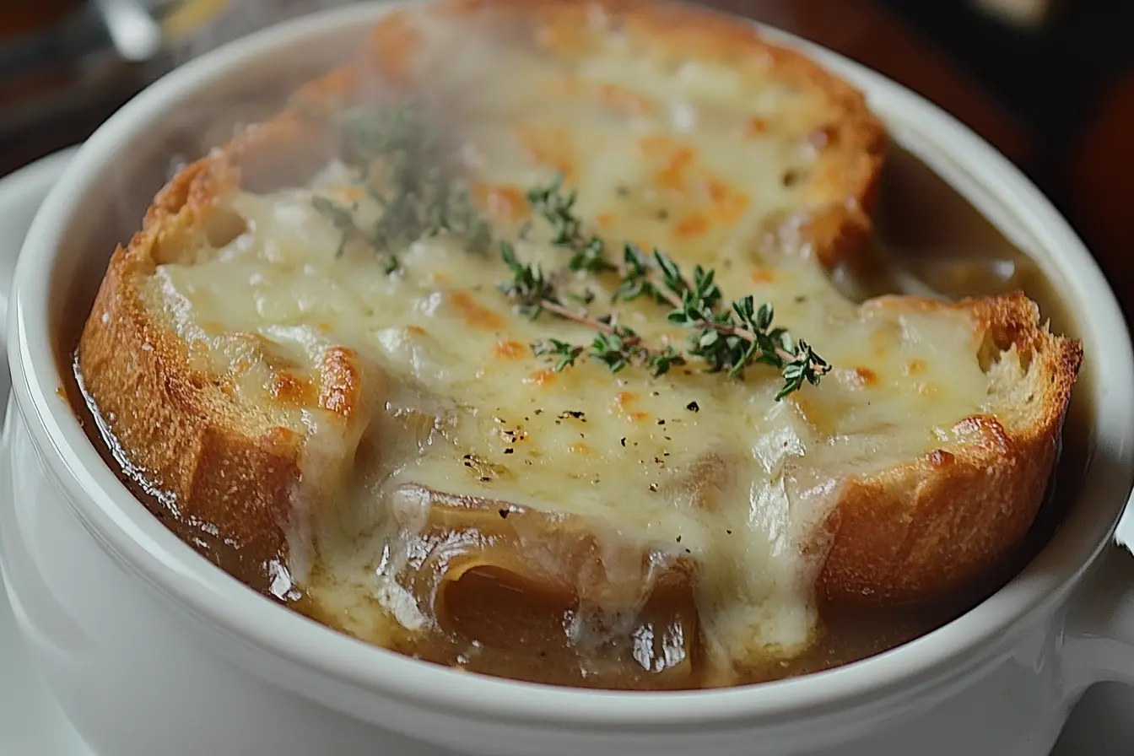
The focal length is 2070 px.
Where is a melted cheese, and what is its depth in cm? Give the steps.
Location: (577, 425)
Edges: (152, 306), (980, 402)
Apparent size = √((980 - 152)² + (402 - 306)²) = 834 px
True size ≈ 9.2 cm
Depth = focal length × true size / apparent size = 2070 × 9.2 / 834 = 22.8 cm
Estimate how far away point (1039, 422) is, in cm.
22.7
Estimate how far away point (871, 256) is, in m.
0.265
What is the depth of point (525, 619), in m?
0.213
